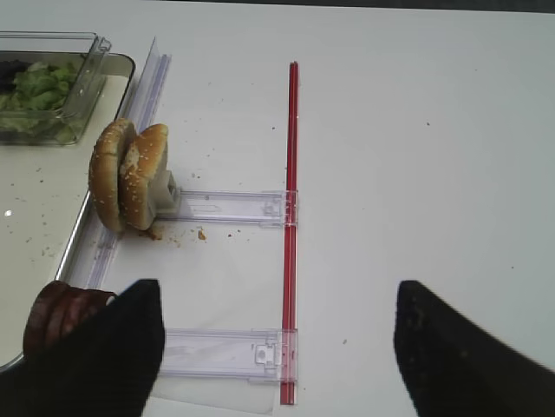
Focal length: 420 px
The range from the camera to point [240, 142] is 44.7 centimetres.
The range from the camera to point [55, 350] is 8.1 centimetres.
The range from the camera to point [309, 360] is 31.6 centimetres.
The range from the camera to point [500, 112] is 48.3 centimetres.
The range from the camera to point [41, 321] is 27.0 centimetres.
